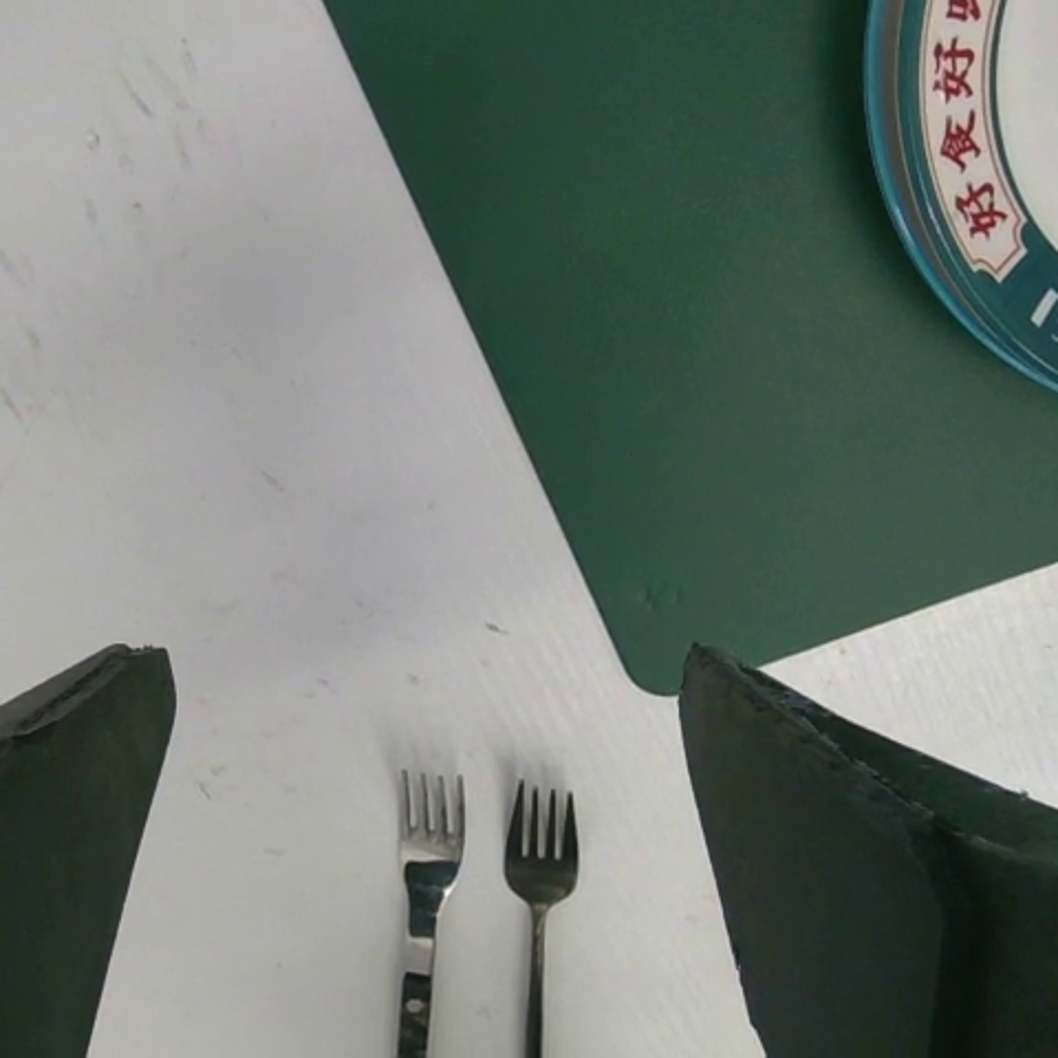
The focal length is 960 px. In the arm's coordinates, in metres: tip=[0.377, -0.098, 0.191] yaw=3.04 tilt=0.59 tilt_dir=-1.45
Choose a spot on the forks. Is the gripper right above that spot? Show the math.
Forks: at (541, 873)
Going straight down, the gripper lands at: (500, 436)
Gap right in the image ≈ 0.020 m
Gap up in the image ≈ -0.162 m
Image right, in the arm's axes = (cos(yaw), sin(yaw)) = (cos(3.04), sin(3.04)) = (-0.995, 0.101)
Image up, in the arm's axes = (-sin(yaw), cos(yaw)) = (-0.101, -0.995)
Move = gap right × image right + gap up × image up = 0.020 × (-0.995, 0.101) + (-0.162) × (-0.101, -0.995) = (-0.004, 0.163) m
Goal = tip + move = (0.377, -0.098) + (-0.004, 0.163) = (0.373, 0.065) m
Length of the move = √((-0.004)² + 0.163²) = 0.163 m
Lined up (within 0.02 m)? 0.163 ≥ 0.02, so no
